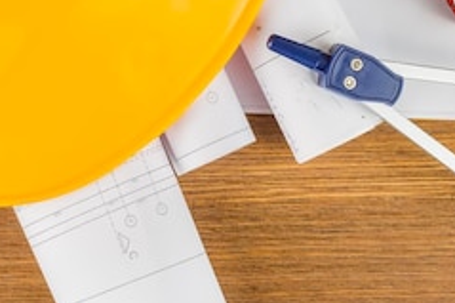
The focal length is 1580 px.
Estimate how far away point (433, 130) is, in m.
0.537
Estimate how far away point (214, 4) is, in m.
0.482
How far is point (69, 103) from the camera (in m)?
0.469
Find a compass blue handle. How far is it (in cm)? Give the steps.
Position in the image: (343, 69)
Edge pixels: (267, 40), (400, 92)
Size in pixels = √((400 - 267)² + (92 - 40)²) = 143 px
True size ≈ 4.7 cm
Depth = focal length × true size / size in pixels = 1580 × 4.7 / 143 = 51.9 cm
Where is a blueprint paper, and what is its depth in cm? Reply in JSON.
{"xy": [134, 282], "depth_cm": 52.2}
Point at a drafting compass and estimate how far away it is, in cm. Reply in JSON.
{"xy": [389, 88], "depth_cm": 51.9}
